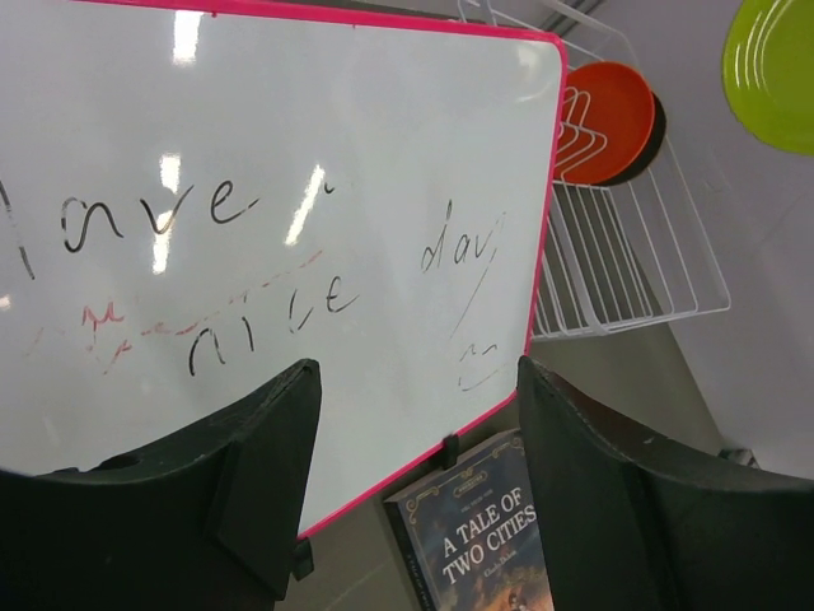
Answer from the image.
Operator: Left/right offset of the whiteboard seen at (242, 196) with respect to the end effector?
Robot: From here, 7.6 cm to the left.
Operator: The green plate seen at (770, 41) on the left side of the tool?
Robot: No.
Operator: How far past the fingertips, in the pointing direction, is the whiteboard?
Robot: Roughly 9.3 cm ahead of the tips.
